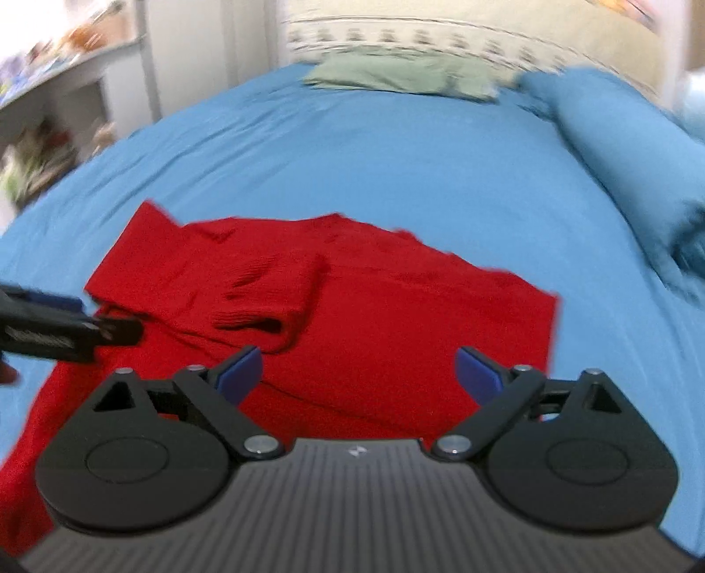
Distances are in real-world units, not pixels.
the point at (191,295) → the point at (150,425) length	10.6 inches
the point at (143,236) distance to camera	14.2 inches
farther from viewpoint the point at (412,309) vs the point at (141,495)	the point at (412,309)
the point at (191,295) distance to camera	11.6 inches
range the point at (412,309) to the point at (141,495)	10.3 inches
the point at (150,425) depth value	2.2 inches
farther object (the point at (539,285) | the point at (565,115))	the point at (565,115)
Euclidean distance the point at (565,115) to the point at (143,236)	35.4 inches
